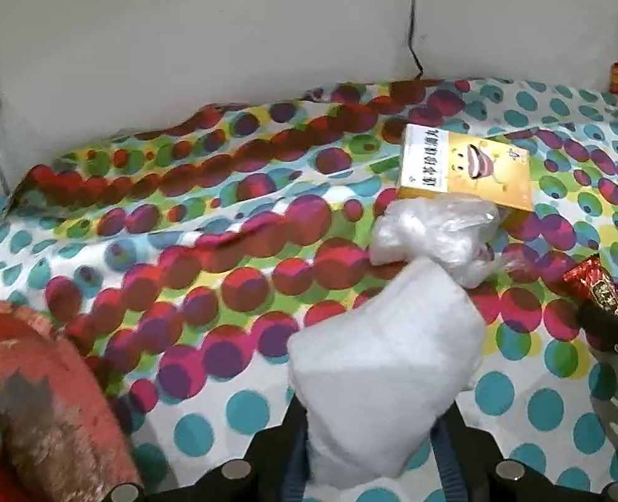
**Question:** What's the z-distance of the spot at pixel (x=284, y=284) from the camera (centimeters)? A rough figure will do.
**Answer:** 23 cm

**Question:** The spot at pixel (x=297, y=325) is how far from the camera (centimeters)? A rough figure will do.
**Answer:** 21 cm

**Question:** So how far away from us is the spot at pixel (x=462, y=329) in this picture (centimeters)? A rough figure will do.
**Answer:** 9 cm

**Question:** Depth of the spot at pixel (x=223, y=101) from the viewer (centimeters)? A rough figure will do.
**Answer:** 31 cm

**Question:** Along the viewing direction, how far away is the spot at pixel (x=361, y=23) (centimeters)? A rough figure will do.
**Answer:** 26 cm

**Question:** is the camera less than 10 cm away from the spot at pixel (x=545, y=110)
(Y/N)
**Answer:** N

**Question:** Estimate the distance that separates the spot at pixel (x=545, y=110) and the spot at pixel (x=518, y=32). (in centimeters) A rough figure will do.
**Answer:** 8 cm

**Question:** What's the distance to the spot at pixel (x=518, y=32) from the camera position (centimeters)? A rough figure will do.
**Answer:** 27 cm

